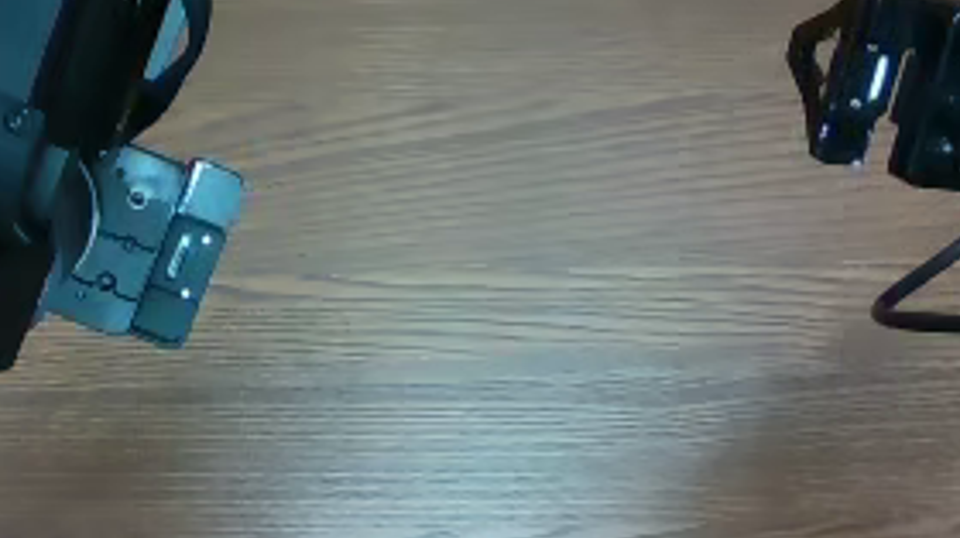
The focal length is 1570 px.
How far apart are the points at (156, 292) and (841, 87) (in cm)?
26.3
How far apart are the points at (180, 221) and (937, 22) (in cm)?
28.0
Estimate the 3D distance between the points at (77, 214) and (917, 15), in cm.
31.9
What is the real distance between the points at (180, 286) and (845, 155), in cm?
25.7
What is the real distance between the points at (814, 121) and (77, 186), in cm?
29.4
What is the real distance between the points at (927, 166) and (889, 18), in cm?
5.6
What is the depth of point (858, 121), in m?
0.584
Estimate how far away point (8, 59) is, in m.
0.397
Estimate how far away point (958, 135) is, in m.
0.573
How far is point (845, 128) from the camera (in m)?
0.591
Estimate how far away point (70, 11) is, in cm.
40.4
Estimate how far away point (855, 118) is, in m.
0.583
